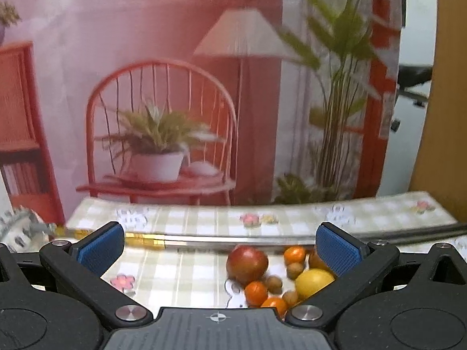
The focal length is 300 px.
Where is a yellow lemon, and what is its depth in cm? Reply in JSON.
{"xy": [313, 283], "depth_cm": 39.3}
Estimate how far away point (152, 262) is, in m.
0.498
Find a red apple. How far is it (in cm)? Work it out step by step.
Position in the image: (247, 262)
Endpoints: (227, 256), (263, 276)
Size in pixels = √((263 − 227)² + (276 − 256)²) = 41 px
Real size ≈ 6.5 cm
Distance = focal length × real size ÷ size in pixels = 300 × 6.5 ÷ 41 = 47.6 cm
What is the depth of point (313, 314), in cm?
6.0
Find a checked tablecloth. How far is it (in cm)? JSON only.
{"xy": [185, 271], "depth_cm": 47.9}
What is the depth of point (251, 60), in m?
0.720
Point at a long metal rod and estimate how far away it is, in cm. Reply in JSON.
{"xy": [265, 240], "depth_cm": 52.0}
